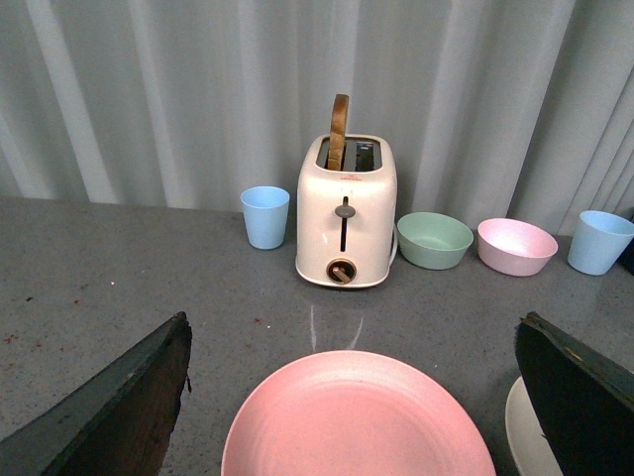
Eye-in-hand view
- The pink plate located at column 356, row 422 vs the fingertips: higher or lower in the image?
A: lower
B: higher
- A
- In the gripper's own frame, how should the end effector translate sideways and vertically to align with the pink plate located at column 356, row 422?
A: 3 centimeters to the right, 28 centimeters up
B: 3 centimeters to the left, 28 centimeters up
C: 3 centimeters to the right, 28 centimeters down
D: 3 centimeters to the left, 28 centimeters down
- C
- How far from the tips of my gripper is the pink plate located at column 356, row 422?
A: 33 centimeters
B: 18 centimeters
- A
